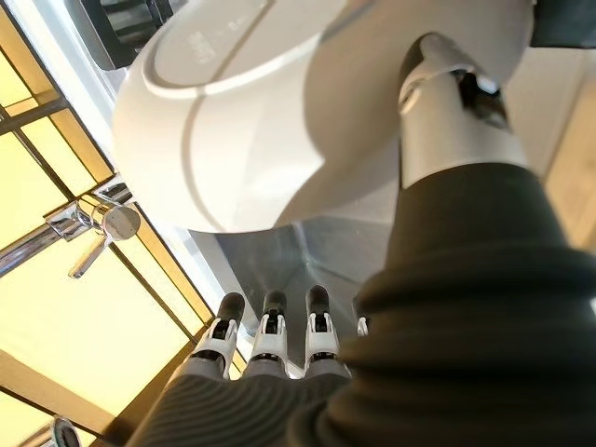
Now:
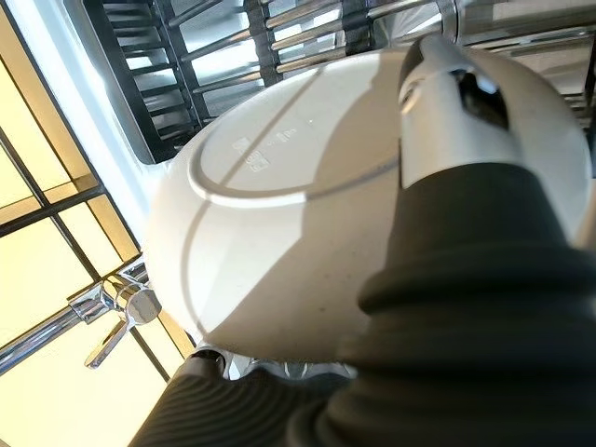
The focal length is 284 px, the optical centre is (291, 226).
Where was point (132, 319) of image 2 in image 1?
[110, 236]
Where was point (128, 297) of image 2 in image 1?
[103, 213]
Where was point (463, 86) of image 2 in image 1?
on the gripper
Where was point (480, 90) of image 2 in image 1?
on the gripper
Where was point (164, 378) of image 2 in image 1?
[151, 295]
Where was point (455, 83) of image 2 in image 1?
on the gripper
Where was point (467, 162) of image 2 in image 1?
on the gripper
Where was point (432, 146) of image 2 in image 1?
on the gripper
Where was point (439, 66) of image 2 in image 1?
on the gripper
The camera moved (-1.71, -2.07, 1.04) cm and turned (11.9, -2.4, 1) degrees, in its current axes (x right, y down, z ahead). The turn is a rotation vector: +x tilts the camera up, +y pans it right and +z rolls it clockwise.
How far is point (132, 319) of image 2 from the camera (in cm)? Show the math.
Match in image 1: (110, 236)
Lens distortion: small
With the camera's turn undone = (110, 236) rotated by (-11.9, 2.4, -1) degrees = (122, 298)
Disparity in y = 298 - 319 = -21 px
Pixels from centre = 298 - 226 = 72 px
Depth = (focal length * move down - pixels from centre * move ahead) / disparity = (284 * (-2.07) - 72 * 1.04) / (-21) = (-587.88 - 74.88) / (-21) = -662.76 / (-21) = 31.6 cm
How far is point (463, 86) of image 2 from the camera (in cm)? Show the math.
Match in image 1: it moves with the camera, so can't triangulate
Estimated depth ~ 7.4 cm
